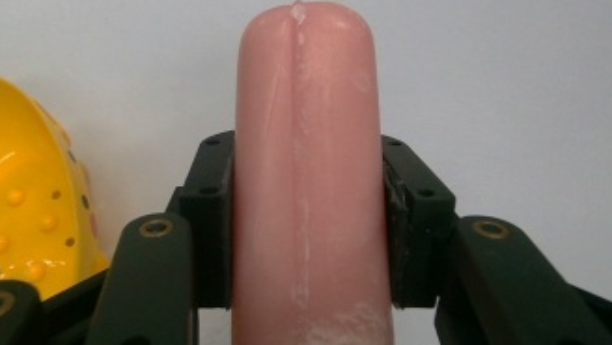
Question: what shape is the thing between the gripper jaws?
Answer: It's a long, straight cylinder-like shape with a rounded end.

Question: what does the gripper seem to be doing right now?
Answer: Holding a pink sausage-like object

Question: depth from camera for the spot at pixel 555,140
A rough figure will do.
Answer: around 226 millimetres

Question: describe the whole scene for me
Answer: A black two-jaw gripper has a pink, sausage-like object with a seam down its middle between its jaws. A glossy yellow item with dark spots and raised bumps is partly in view at the left edge. The background is a plain pale grey surface.

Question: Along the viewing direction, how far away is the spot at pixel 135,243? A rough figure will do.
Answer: around 70 millimetres

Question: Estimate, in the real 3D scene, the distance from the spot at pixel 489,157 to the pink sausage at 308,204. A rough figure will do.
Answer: around 171 millimetres

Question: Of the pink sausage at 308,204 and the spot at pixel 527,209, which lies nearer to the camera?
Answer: the pink sausage at 308,204

